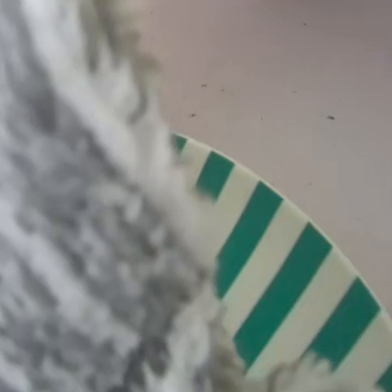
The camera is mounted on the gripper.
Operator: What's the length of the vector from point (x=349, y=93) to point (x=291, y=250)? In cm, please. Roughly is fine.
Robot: Just about 14 cm.
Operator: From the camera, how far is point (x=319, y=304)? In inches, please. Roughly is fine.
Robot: It's 8 in away.
